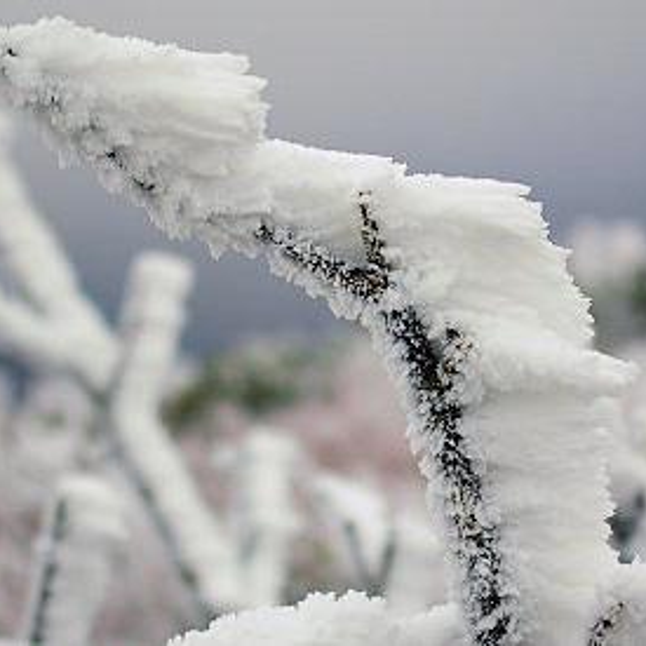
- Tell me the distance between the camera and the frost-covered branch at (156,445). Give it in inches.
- 23.9 inches
